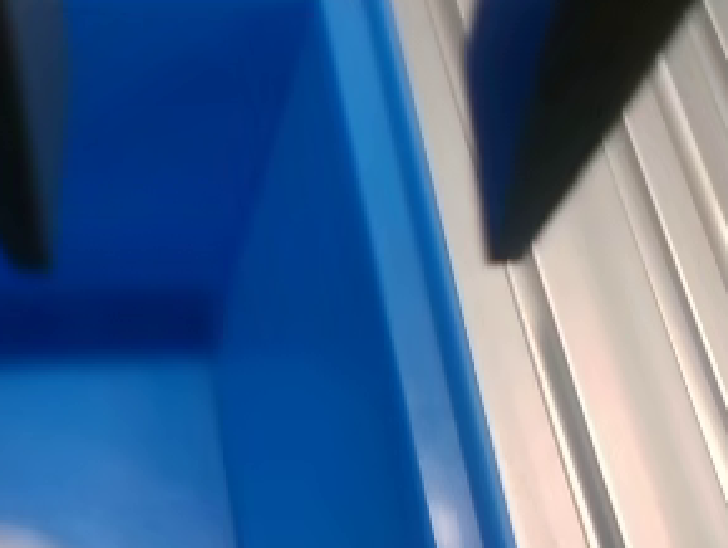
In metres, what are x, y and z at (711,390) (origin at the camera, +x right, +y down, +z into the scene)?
(0.089, 0.030, 0.407)

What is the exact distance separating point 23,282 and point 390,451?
132mm

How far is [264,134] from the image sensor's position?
1.019 ft

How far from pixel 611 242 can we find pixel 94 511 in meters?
0.163

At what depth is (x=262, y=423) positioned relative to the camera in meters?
0.326

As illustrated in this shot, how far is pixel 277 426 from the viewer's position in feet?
1.034

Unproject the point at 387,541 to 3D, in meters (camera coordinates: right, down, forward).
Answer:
(0.004, 0.044, 0.253)

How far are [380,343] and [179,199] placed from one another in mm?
91

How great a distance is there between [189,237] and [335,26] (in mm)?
84

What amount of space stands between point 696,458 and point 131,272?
0.495 feet

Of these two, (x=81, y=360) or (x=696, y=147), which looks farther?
(x=696, y=147)

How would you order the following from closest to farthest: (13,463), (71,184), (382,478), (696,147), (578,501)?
1. (382,478)
2. (71,184)
3. (13,463)
4. (578,501)
5. (696,147)

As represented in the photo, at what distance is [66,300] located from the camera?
36.1 centimetres

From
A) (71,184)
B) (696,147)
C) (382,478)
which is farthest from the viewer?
(696,147)

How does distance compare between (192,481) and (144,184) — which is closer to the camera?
(144,184)

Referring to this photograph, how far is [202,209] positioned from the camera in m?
0.334

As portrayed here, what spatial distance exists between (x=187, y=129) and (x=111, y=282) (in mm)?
64

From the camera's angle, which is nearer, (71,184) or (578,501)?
(71,184)

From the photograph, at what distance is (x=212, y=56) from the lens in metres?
0.288

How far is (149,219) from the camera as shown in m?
0.335

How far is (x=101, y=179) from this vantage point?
0.318 m

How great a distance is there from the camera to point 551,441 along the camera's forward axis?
0.387m

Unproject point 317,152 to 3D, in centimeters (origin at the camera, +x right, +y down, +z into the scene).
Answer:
(-0.9, -2.3, 28.5)
